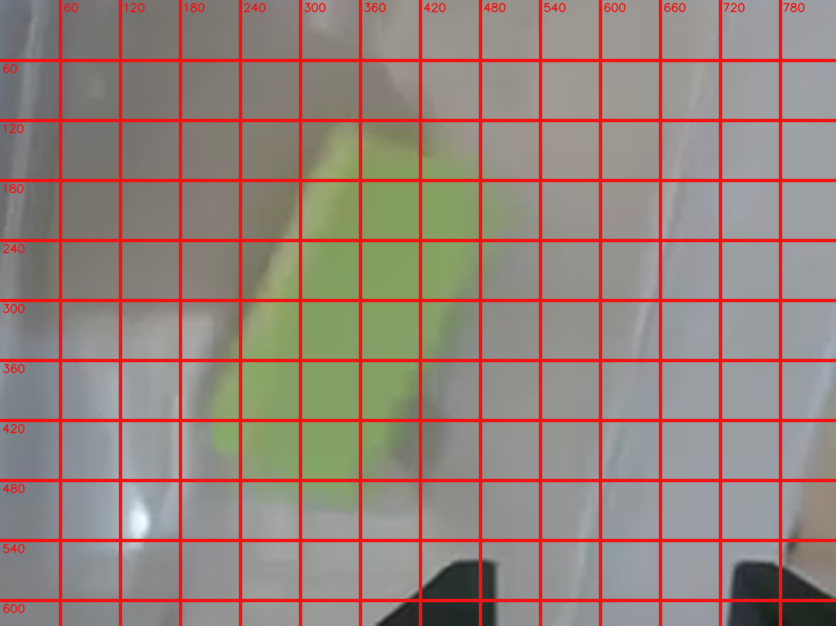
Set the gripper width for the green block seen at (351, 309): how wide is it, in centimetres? 3.6 centimetres.
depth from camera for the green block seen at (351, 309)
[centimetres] 20.8 centimetres.
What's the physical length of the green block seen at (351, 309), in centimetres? 7.1 centimetres.
